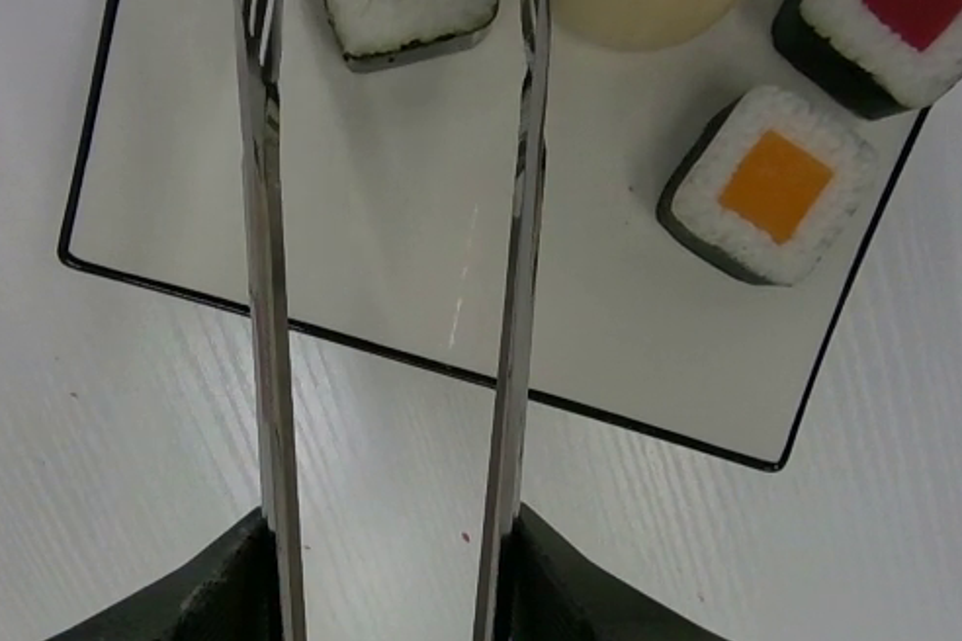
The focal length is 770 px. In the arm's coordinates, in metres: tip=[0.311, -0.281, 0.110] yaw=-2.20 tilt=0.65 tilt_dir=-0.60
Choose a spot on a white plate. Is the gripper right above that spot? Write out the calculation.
White plate: at (657, 344)
Going straight down, the gripper lands at: (393, 415)
Offset right in the picture ≈ 0.077 m
Offset up in the picture ≈ 0.023 m
Picture right, in the arm's axes = (cos(yaw), sin(yaw)) = (cos(-2.20), sin(-2.20)) = (-0.589, -0.808)
Picture up, in the arm's axes = (-sin(yaw), cos(yaw)) = (0.808, -0.589)
Move = offset right * picture right + offset up * picture up = 0.077 * (-0.589, -0.808) + 0.023 * (0.808, -0.589) = (-0.027, -0.076) m
Goal = tip + move = (0.311, -0.281) + (-0.027, -0.076) = (0.284, -0.357) m
Length of the move = sqrt((-0.027)^2 + (-0.076)^2) = 0.081 m
Lined up (within 0.02 m)? 0.081 >= 0.02, so no
